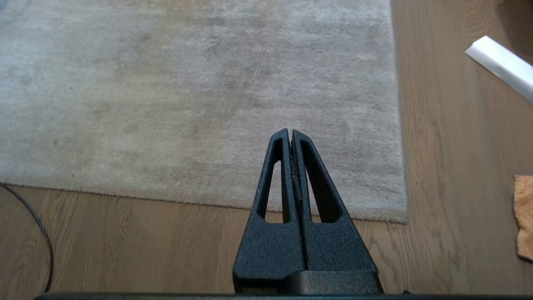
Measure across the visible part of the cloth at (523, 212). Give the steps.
Real span: about 22.5 cm
Endpoints: (523, 175), (523, 258)
Span in the image = 258 - 175 = 83 px
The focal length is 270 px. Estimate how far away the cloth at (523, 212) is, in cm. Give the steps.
Depth = focal length * real span / span in the image = 270 * 22.5 / 83 = 73.2 cm
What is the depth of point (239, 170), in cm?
76.6
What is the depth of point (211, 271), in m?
0.681
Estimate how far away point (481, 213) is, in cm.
71.9
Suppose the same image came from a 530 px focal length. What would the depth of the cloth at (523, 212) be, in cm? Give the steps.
Depth = focal length * real span / span in the image = 530 * 22.5 / 83 = 143.7 cm
